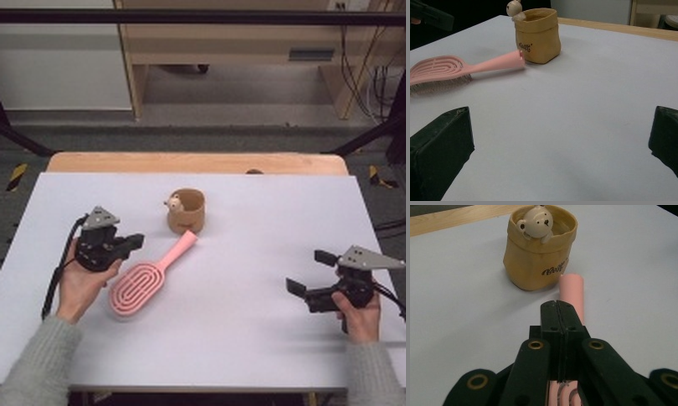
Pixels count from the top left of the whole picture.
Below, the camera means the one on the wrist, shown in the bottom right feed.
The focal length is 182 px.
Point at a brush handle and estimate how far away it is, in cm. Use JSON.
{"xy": [571, 287], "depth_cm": 20.4}
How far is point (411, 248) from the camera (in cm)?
26.0
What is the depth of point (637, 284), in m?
0.273
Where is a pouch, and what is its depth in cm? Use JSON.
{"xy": [539, 251], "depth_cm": 18.8}
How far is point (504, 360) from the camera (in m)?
0.180
